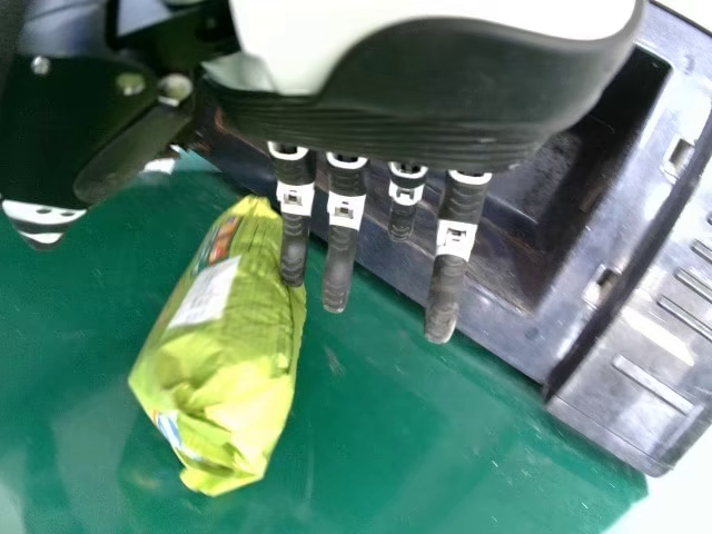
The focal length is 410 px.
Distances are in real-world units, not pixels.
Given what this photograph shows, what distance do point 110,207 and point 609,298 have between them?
1.023 feet

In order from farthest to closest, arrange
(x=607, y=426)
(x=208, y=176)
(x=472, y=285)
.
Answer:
1. (x=208, y=176)
2. (x=472, y=285)
3. (x=607, y=426)

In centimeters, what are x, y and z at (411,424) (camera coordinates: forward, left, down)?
(18.5, -2.0, 9.0)

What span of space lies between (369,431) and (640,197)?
0.196 m

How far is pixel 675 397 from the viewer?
0.178 m

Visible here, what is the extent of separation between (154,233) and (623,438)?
0.308m

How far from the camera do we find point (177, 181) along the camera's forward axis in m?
0.306

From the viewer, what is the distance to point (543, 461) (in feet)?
0.640

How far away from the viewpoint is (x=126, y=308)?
159 mm

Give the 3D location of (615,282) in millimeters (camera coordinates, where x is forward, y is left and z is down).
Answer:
(216, -147, 25)

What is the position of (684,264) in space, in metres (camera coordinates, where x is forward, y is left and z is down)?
(0.173, -0.164, 0.013)

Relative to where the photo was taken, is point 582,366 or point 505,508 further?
point 582,366

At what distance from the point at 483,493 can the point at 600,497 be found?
8.6 centimetres

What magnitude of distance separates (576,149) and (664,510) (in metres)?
0.399

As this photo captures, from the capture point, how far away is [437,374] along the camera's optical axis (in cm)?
23.0

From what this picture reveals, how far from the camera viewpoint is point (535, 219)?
0.483 m

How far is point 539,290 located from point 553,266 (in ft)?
0.062

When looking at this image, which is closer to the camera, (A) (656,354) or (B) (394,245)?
(A) (656,354)

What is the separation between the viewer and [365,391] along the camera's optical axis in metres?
0.193

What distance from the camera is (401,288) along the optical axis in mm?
283

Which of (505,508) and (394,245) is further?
(394,245)

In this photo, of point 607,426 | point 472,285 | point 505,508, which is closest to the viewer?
point 505,508

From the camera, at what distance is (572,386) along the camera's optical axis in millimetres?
209
